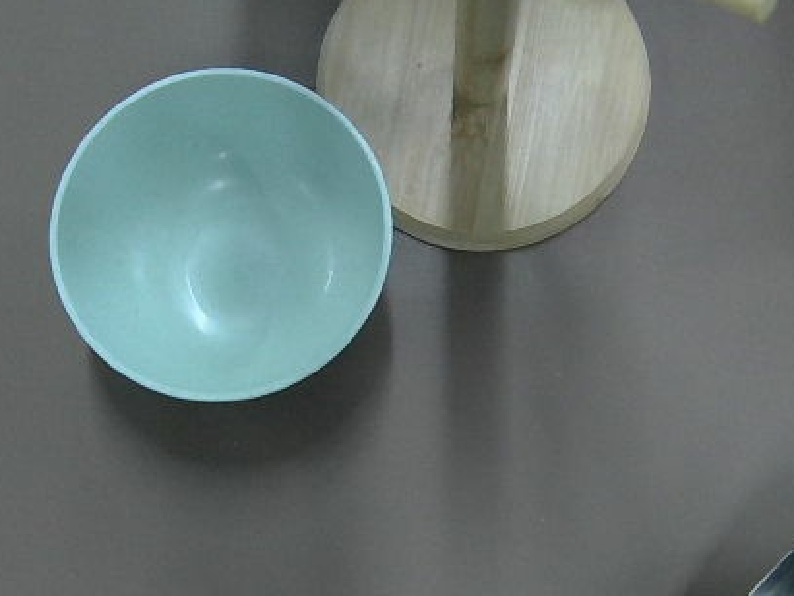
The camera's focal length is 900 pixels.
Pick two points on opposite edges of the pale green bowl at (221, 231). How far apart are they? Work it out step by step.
Physical span ≈ 13.4 cm
Opposite edges: (51, 235), (392, 235)
Span in the image = 392 - 51 = 341 px
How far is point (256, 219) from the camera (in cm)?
40.0
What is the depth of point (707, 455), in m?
0.396
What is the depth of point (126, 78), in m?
0.420
